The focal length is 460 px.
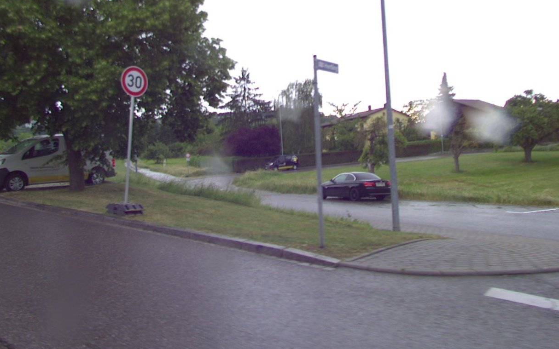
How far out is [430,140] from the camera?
7859 cm

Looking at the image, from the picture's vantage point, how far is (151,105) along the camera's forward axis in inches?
445

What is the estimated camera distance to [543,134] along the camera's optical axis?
150ft

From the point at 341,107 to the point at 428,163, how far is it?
19456 millimetres

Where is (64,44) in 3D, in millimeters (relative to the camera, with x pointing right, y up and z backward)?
(-5051, 2965, -10422)

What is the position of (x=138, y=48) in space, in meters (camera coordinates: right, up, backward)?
(-4.10, 3.54, -12.96)

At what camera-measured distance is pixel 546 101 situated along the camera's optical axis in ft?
151

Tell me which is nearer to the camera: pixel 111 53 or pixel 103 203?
pixel 111 53

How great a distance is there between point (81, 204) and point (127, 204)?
1.07 meters

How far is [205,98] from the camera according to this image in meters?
13.7

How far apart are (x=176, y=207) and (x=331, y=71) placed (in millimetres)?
5917

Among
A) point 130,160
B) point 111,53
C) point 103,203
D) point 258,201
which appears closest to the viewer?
point 111,53

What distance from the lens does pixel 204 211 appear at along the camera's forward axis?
10102 millimetres

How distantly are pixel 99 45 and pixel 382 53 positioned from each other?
6590 millimetres

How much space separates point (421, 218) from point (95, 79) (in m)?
9.85

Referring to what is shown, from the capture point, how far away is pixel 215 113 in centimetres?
1442

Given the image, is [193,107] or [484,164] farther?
[484,164]

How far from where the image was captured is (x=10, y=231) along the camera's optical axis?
1169 centimetres

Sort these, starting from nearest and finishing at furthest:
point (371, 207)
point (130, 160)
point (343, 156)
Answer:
point (130, 160), point (371, 207), point (343, 156)

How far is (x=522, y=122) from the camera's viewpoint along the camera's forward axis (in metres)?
43.4

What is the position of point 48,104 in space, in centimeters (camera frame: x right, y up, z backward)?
(-556, 164, -1076)

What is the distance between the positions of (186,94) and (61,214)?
433cm

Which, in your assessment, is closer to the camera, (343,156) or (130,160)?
(130,160)
